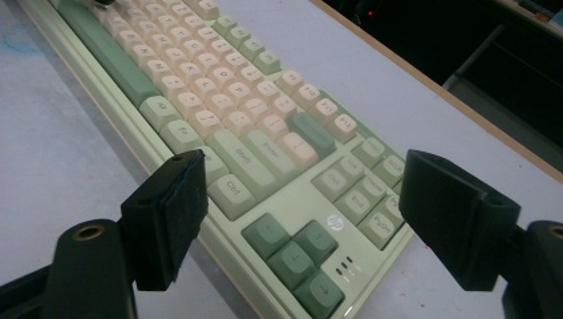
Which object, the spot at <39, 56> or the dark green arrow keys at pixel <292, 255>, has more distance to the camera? spot at <39, 56>
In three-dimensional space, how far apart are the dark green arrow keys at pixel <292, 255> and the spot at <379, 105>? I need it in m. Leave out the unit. 0.243
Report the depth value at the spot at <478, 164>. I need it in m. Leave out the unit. 0.318
